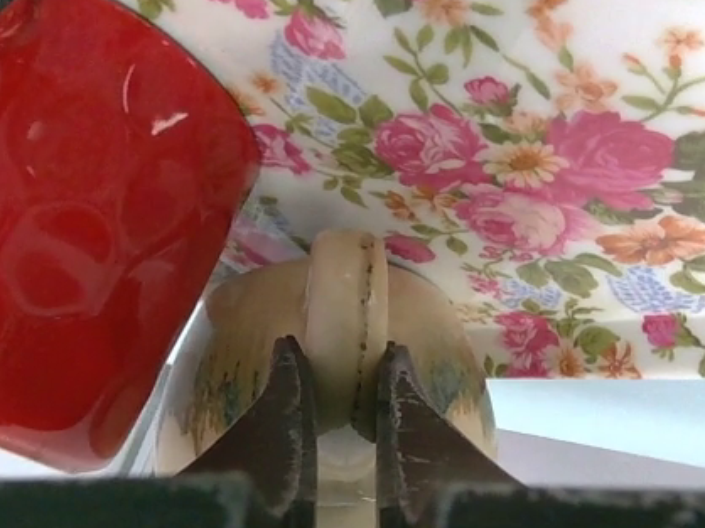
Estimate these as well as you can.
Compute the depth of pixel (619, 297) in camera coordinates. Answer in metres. approx. 0.183 m
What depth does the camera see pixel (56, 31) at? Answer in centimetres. approx. 12.8 cm
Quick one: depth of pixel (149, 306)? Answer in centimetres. approx. 13.8 cm
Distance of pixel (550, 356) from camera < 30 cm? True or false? true
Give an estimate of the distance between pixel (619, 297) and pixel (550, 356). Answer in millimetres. approx. 37 mm
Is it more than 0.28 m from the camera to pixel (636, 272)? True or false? false
